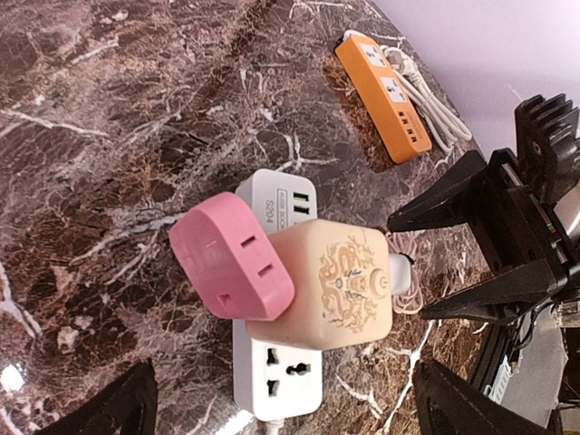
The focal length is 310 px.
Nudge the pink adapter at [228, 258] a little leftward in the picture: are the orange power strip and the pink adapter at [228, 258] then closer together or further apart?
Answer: further apart
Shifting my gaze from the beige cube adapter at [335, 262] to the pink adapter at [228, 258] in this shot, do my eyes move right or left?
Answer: left
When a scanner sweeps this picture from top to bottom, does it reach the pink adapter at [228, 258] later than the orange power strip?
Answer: yes
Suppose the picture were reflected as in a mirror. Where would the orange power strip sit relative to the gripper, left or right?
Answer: left
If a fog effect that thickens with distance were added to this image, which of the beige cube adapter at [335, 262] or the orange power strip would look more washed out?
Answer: the orange power strip
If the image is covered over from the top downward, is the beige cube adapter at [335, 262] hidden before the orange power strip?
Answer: no
